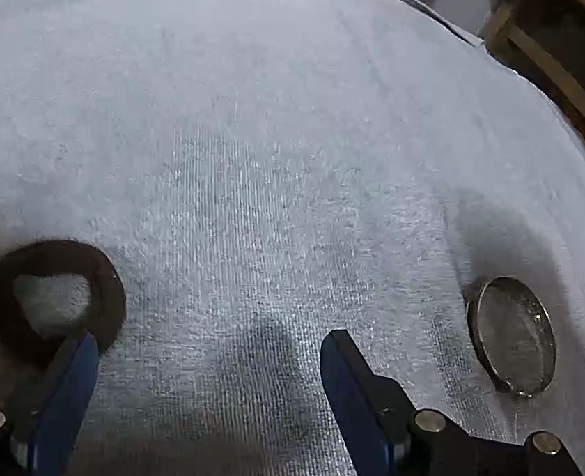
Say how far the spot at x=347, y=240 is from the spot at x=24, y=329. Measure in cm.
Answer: 12.3
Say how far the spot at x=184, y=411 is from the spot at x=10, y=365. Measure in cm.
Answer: 5.2
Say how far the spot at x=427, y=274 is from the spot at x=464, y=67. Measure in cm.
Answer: 34.6
